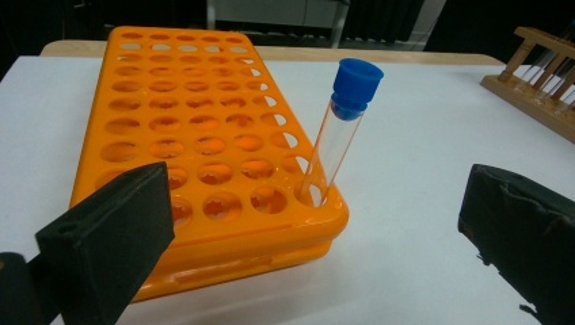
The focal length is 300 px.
Prompt: What displacement of the wooden tube rack @ (540, 103), in camera-frame left/right, up/down and forward/back, would make it coincide with the orange perforated plastic rack @ (190, 109)? In cm, please. Roughly is fine.
Response: 40 centimeters left; 4 centimeters down; 20 centimeters back.

Prompt: Is the blue cap @ (358, 77) positioned on the right or on the left of the wooden tube rack @ (540, 103), as seen in the image?
Response: Left.

Prompt: Is the orange perforated plastic rack @ (190, 109) at a larger or smaller distance from the camera than the blue cap @ (358, 77)? Say farther or closer.
Response: Farther.

